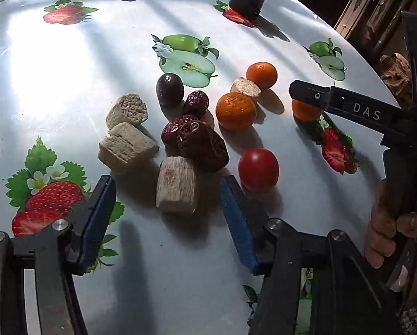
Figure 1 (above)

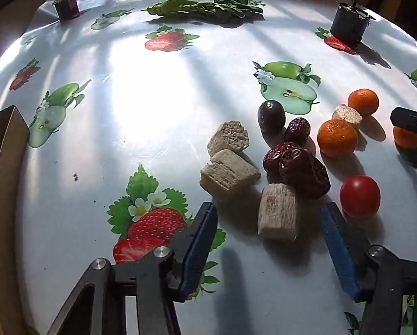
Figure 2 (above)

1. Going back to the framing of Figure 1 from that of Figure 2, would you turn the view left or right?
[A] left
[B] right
B
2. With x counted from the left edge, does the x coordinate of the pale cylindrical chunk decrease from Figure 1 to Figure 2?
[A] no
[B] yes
A
